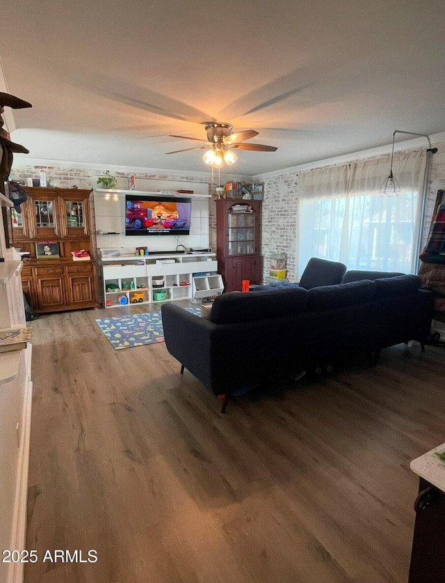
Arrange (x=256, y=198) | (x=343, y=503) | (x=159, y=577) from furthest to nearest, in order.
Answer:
(x=256, y=198) > (x=343, y=503) > (x=159, y=577)

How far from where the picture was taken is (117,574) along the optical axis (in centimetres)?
137

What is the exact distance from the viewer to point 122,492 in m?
1.81

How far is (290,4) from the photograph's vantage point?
1576 mm

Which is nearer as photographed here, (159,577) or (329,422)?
(159,577)

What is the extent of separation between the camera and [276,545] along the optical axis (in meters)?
1.50

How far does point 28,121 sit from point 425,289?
468cm

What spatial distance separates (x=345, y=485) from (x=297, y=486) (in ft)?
0.88

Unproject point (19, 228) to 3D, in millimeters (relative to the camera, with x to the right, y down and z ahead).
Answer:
(-3110, -957, 4977)

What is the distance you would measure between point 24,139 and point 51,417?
3.44 meters

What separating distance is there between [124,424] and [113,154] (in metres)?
3.99

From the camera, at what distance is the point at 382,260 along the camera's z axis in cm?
457

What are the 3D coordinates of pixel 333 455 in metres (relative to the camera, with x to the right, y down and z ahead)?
(0.71, 1.05, 2.08)

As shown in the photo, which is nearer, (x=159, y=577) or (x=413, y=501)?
(x=159, y=577)

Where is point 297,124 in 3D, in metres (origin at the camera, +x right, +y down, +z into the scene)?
(0.79, -1.75, 3.41)

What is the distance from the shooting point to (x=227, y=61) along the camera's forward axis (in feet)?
6.91

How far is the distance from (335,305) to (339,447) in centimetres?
126

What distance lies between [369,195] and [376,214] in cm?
31

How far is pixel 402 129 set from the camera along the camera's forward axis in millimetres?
3631

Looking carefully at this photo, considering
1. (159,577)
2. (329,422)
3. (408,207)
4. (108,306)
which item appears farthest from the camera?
(108,306)

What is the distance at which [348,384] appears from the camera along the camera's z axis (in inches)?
119

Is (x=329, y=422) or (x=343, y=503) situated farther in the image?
(x=329, y=422)

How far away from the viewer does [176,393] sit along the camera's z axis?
2.86 metres
